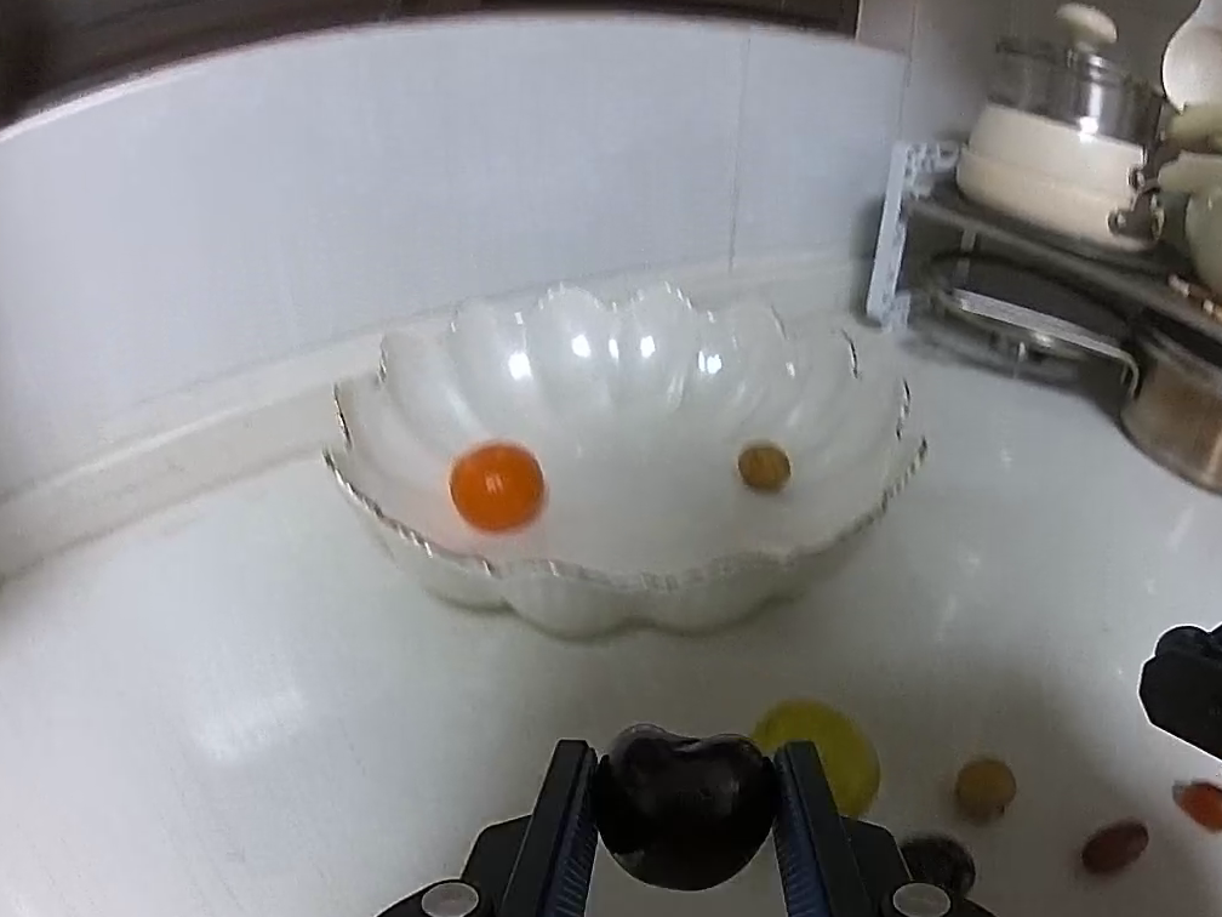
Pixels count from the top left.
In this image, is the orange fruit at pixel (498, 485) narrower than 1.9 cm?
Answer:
No
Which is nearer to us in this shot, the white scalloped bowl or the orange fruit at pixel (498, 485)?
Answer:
The white scalloped bowl
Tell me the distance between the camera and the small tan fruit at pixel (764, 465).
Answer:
~37.5 cm
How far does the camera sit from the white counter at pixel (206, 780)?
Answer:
~23.7 cm
